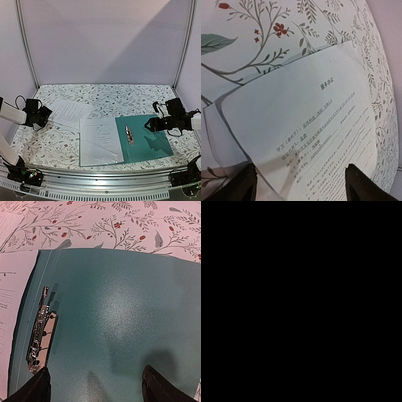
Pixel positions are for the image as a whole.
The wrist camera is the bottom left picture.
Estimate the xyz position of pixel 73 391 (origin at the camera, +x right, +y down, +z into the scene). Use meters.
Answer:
(-0.034, 0.119, 0.160)

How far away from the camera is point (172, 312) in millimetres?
154

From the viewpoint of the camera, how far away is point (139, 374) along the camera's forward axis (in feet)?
0.48

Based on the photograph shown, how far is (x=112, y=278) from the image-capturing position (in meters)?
0.18

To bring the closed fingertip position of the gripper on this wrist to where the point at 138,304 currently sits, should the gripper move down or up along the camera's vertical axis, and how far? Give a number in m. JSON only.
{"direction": "up", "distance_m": 0.049}

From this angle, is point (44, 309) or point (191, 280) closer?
point (191, 280)

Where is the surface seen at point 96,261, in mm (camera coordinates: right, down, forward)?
(-5, -56, 197)

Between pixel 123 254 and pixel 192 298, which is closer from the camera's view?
pixel 192 298

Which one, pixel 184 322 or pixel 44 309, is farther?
pixel 44 309

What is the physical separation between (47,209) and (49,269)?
0.18 m

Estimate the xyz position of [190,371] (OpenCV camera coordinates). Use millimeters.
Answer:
(105, 81, 131)

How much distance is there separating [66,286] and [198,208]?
0.27 metres

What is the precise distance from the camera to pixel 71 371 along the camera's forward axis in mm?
168

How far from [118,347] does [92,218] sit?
0.21 metres

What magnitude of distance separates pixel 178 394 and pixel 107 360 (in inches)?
4.45

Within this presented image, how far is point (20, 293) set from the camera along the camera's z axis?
0.720ft

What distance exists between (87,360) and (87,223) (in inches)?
8.52

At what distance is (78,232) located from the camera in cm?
22.3

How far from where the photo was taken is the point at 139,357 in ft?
0.50

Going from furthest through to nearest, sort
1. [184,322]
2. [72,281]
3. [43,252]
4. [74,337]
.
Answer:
[43,252], [72,281], [74,337], [184,322]

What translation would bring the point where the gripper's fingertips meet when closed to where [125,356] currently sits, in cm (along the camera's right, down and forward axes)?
(3.2, 1.1, 6.2)

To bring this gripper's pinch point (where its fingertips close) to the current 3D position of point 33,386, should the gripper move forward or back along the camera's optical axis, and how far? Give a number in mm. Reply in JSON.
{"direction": "back", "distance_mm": 29}

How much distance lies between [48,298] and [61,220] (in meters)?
0.16

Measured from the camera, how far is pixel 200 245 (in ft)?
0.53

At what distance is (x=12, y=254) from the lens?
25.7 centimetres

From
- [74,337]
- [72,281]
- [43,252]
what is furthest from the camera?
[43,252]

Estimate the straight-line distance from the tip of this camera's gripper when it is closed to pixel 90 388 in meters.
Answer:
0.08
